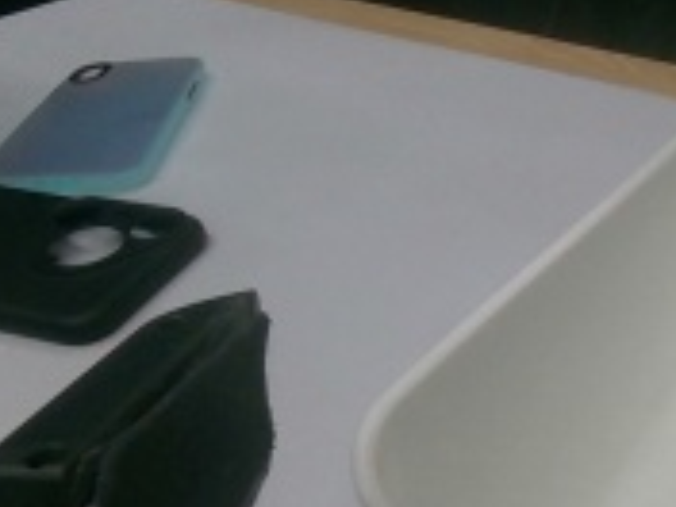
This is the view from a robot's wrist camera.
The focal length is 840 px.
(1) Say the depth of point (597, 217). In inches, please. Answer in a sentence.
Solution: Point (597, 217) has a depth from the camera of 6.4 inches.
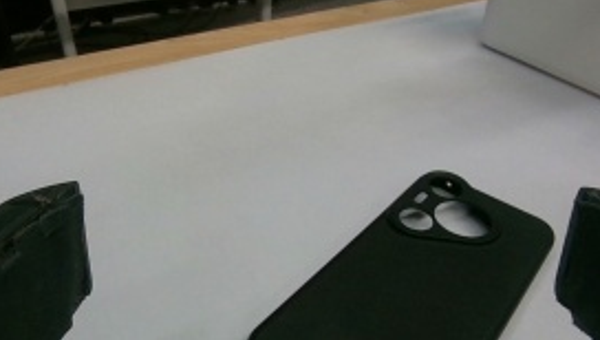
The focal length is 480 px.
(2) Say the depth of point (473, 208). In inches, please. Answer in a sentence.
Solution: Point (473, 208) has a depth from the camera of 10.4 inches.
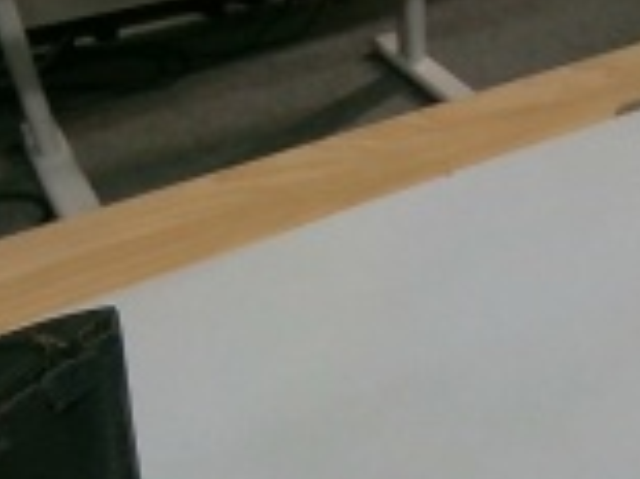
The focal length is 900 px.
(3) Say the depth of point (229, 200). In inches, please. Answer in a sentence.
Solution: Point (229, 200) has a depth from the camera of 18.1 inches.
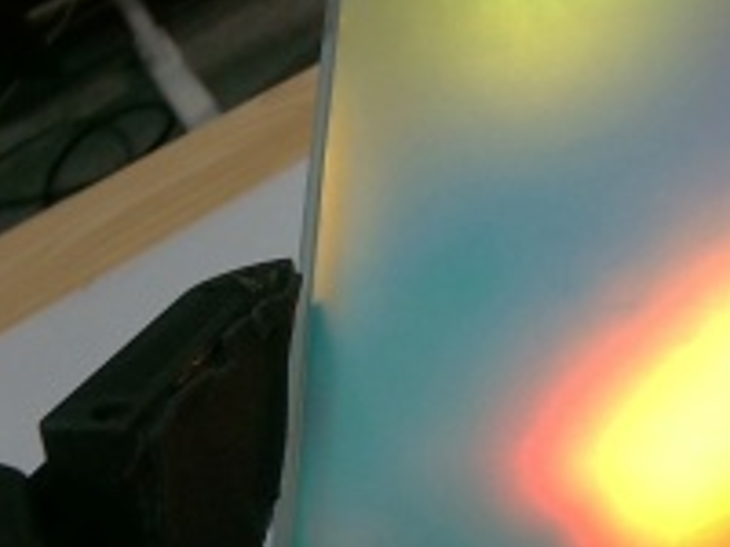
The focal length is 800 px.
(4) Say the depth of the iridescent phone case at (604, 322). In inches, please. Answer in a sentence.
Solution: The iridescent phone case at (604, 322) has a depth from the camera of 3.4 inches.
